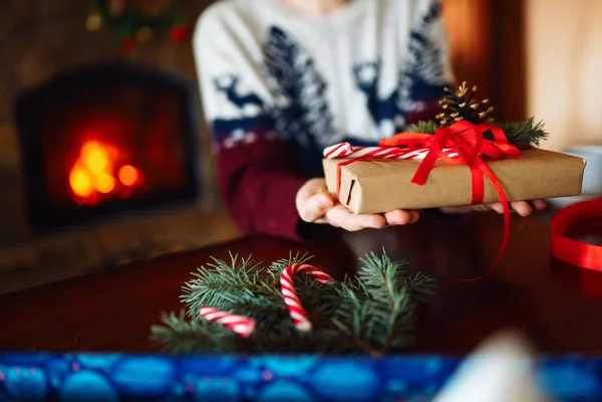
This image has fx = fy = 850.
Q: Find the depth of the gift box at column 452, row 163. (in cm)
A: 83.1
Q: How far is the surface at column 485, row 117 to the red and white striped candy cane at column 375, row 152, in cm?
A: 12.0
Q: Tell me if the surface at column 540, row 344 is farther away than the surface at column 347, row 155.
A: No
Q: What depth does the camera see the red and white striped candy cane at column 375, row 152 at, in cm?
A: 87.5
Q: What distance separates the pine cone at column 464, row 108 from the gift box at column 452, row 163, in cm?
A: 6.9
Q: How far is it from the surface at column 540, row 344 over to the surface at column 596, row 179, in cm?
A: 45.0
Q: Between the surface at column 485, row 117 and the surface at column 596, row 179, which is further from where the shot was taken?
A: surface at column 596, row 179
